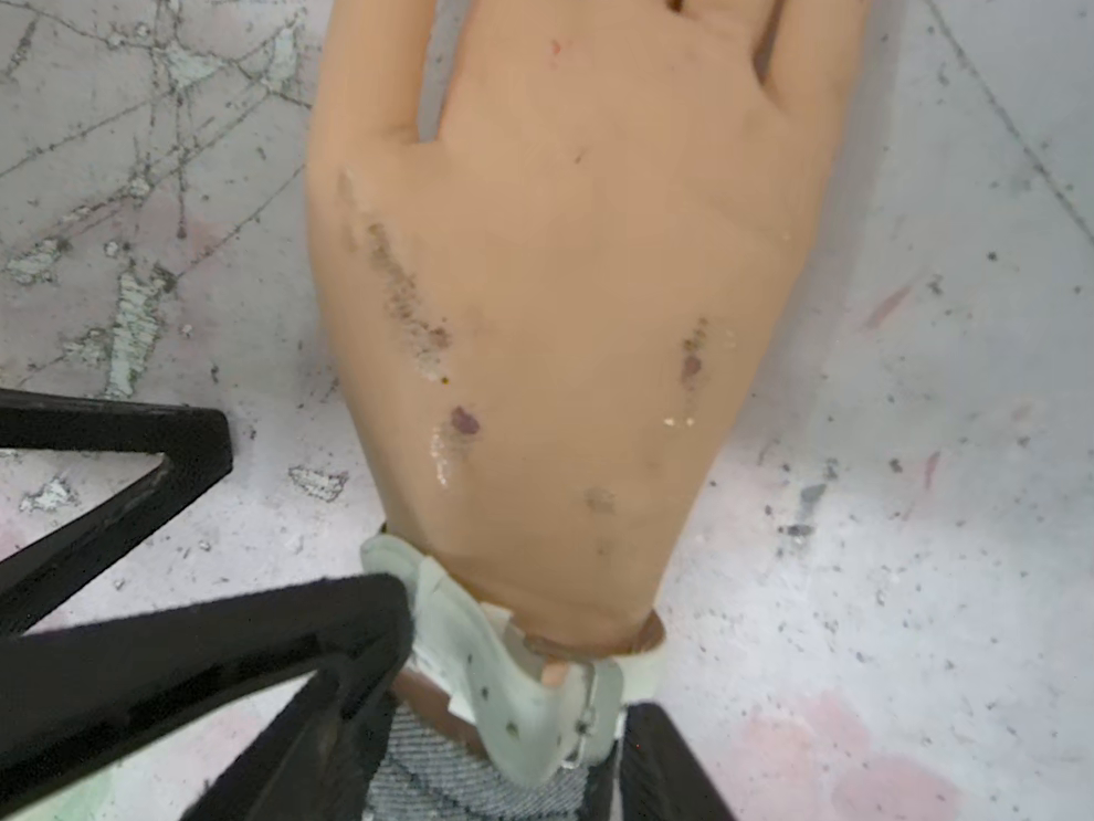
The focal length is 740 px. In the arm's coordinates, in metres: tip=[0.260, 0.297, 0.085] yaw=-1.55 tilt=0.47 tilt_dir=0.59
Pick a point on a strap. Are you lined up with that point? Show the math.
Strap: at (548, 728)
Going straight down, the gripper lands at: (515, 674)
Offset right in the image ≈ 0.006 m
Offset up in the image ≈ -0.006 m
Image right, in the arm's axes = (cos(yaw), sin(yaw)) = (cos(-1.55), sin(-1.55)) = (0.021, -1.000)
Image up, in the arm's axes = (-sin(yaw), cos(yaw)) = (1.000, 0.021)
Move = offset right × image right + offset up × image up = 0.006 × (0.021, -1.000) + (-0.006) × (1.000, 0.021) = (-0.006, -0.006) m
New position = tip + move = (0.260, 0.297) + (-0.006, -0.006) = (0.254, 0.291) m
Distance to move = √((-0.006)² + (-0.006)²) = 0.008 m
Lined up (within 0.02 m)? 0.008 < 0.02, so yes
